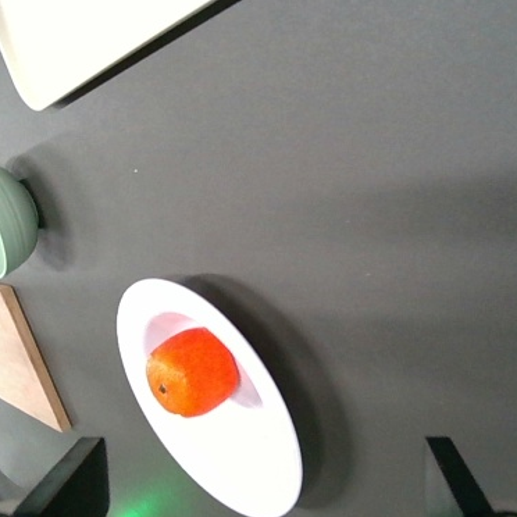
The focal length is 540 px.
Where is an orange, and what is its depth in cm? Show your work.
Pixel: (192, 368)
Endpoints: (167, 341), (216, 407)
Size in pixels = √((216 - 167)² + (407 - 341)²) = 82 px
Physical size ≈ 6.3 cm
Depth = focal length × physical size / size in pixels = 540 × 6.3 / 82 = 41.5 cm
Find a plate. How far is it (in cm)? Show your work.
Pixel: (238, 450)
Endpoints: (133, 284), (285, 512)
Size in pixels = √((285 - 133)² + (512 - 284)²) = 274 px
Physical size ≈ 21.5 cm
Depth = focal length × physical size / size in pixels = 540 × 21.5 / 274 = 42.4 cm
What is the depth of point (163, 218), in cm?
43.6
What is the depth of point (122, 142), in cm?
43.2
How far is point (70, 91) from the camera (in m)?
0.432
